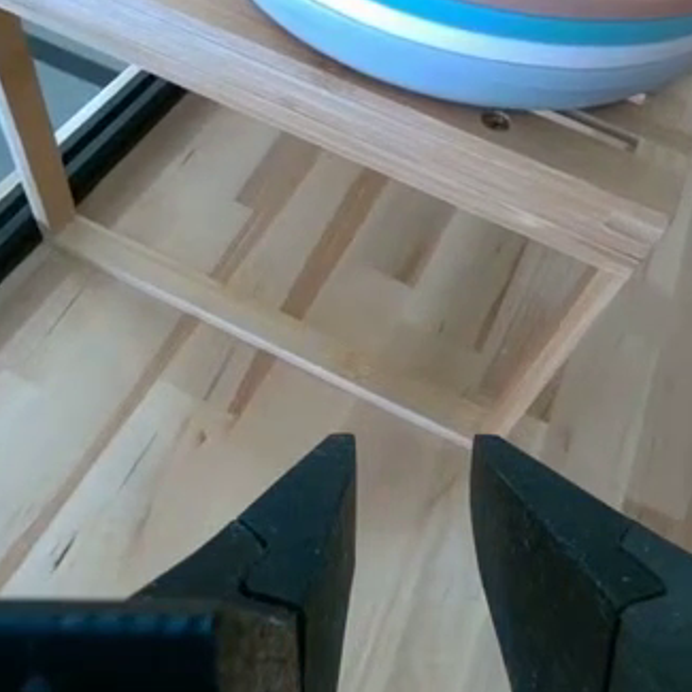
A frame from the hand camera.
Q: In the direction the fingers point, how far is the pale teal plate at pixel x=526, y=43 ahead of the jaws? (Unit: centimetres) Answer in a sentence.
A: Projected onto the approach axis, the distance from the fingertips to the pale teal plate at pixel x=526, y=43 comes to 9 cm.
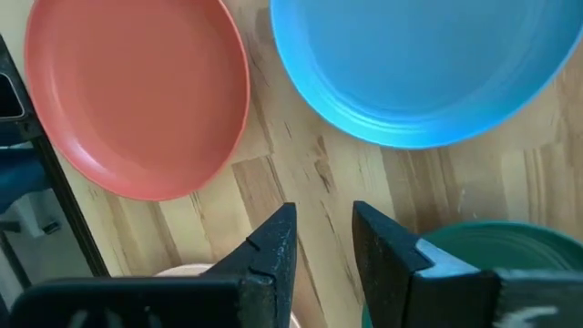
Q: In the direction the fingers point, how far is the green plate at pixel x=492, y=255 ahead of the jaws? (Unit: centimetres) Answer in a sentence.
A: Projected onto the approach axis, the distance from the fingertips to the green plate at pixel x=492, y=255 comes to 11 cm.
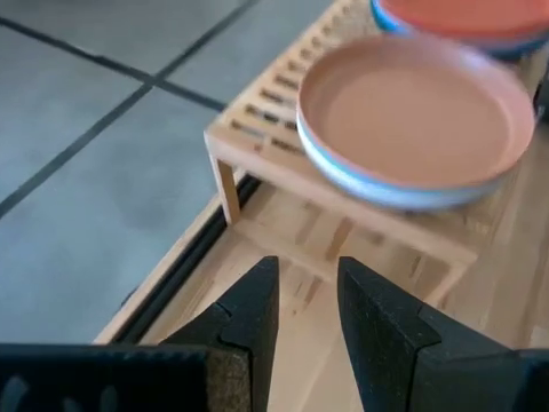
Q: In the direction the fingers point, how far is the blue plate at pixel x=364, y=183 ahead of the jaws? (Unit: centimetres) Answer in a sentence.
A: Projected onto the approach axis, the distance from the fingertips to the blue plate at pixel x=364, y=183 comes to 16 cm.
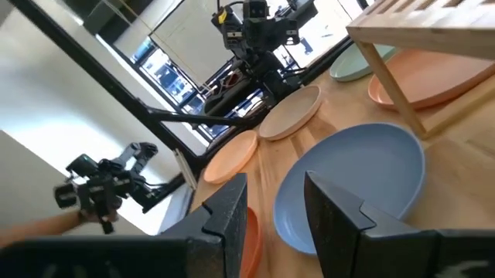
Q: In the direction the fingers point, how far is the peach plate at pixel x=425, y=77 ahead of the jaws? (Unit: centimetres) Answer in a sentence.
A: Projected onto the approach axis, the distance from the fingertips to the peach plate at pixel x=425, y=77 comes to 30 cm.
